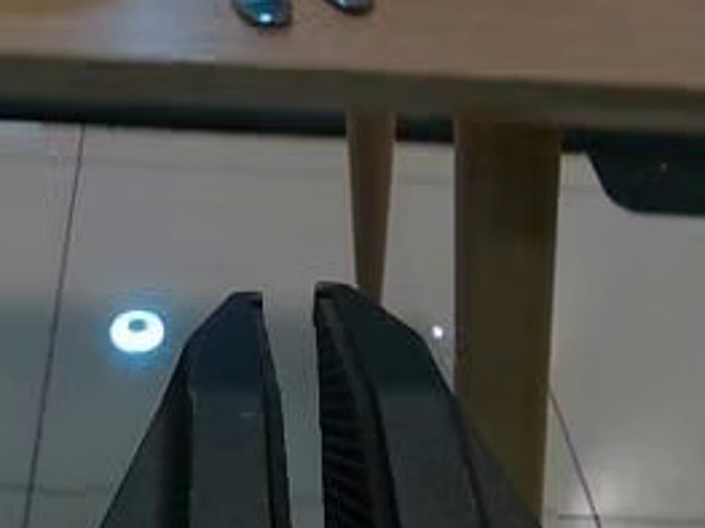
How far is point (306, 22) from where the picture was taken?
0.339m
Along the optical axis, what's the offset from point (387, 328) to the table leg located at (505, 293)?
0.405m
How far does point (373, 207) lie from the point of view of this shot?
1.181m
Is the gap between the camera and point (186, 365) smaller than 0.07m?
No
Which is farther out, point (379, 172) or point (556, 49)?
Point (379, 172)
